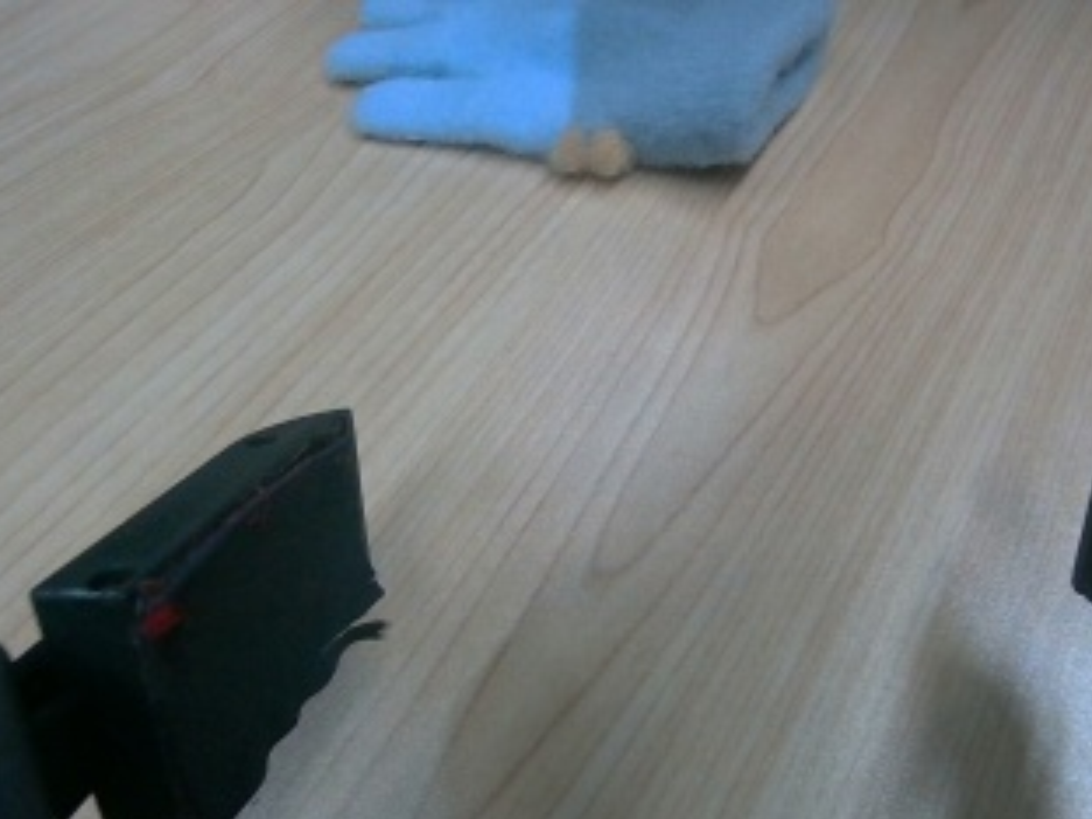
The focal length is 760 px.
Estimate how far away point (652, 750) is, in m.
0.105
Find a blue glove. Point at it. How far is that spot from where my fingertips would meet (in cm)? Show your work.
Where the fingertips would meet: at (715, 471), depth ≈ 11.4 cm
Blue glove: at (593, 82), depth ≈ 17.4 cm
Ahead = object depth - fingertip depth = 17.4 - 11.4 = 6.0 cm
Right of the fingertips ≈ -2.3 cm
Down from the fingertips ≈ -8.5 cm
Total distance = √(ahead² + right² + down²) = √(6.0² + (-2.3)² + (-8.5)²) = 10.7 cm
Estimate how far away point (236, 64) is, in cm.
21.5
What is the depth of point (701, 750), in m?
0.104
